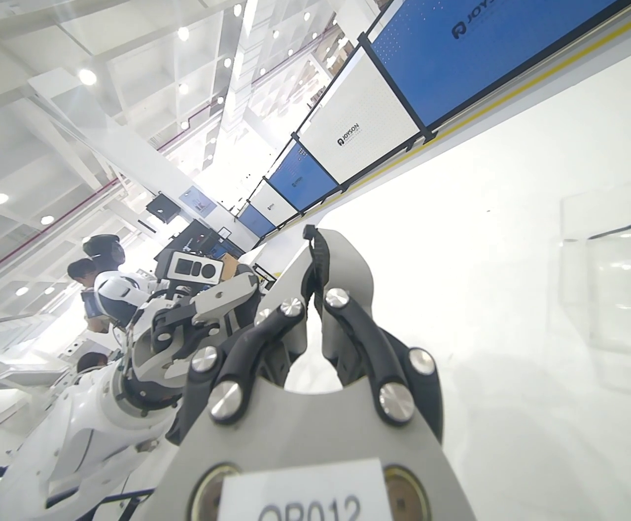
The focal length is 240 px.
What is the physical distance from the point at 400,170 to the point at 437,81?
732mm

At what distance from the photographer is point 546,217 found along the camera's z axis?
0.21m

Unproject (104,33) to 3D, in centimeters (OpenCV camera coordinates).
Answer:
(-357.4, -354.2, 360.0)

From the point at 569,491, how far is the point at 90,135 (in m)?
6.12

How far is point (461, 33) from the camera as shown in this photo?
1571 millimetres

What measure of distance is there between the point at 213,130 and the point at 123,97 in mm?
2035

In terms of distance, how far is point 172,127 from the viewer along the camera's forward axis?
568.7 cm

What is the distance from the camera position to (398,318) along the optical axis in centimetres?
25.8

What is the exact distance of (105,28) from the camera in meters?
3.58

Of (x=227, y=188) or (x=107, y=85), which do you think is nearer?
(x=107, y=85)

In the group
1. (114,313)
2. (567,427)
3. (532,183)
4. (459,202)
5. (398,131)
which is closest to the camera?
(567,427)

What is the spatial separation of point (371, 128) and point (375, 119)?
105mm

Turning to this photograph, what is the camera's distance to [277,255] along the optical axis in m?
3.43

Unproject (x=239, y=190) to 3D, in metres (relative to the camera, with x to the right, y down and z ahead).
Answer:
(-2.185, -1.581, 6.085)

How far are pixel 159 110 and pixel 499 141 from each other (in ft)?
23.24

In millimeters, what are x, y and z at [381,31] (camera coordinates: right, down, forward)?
(494, -1715, 1764)

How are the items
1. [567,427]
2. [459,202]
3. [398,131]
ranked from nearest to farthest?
1. [567,427]
2. [459,202]
3. [398,131]

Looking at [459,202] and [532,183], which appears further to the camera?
[459,202]

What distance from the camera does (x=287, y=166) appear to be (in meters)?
3.41

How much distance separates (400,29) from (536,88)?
3.447 feet

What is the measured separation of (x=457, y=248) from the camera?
263 millimetres

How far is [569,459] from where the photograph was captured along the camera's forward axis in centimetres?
11.1

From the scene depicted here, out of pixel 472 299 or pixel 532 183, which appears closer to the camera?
pixel 472 299
